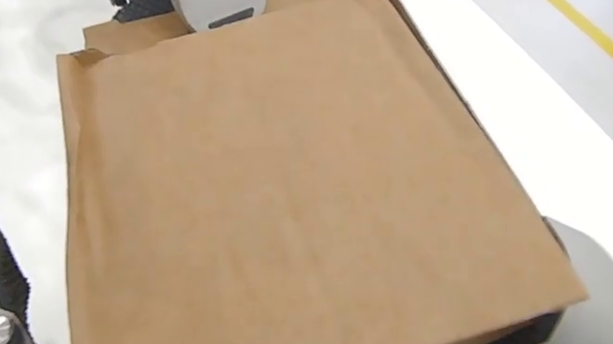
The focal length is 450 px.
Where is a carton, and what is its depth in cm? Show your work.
Location: (269, 218)
Opposite edges: (67, 250), (488, 136)
Span in the image = sqrt((488 - 67)^2 + (250 - 136)^2) = 436 px
Actual span: about 7.8 cm
Depth = focal length * actual span / span in the image = 450 * 7.8 / 436 = 8.1 cm
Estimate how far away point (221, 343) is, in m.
0.067
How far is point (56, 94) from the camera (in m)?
0.268
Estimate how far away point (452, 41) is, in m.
0.335
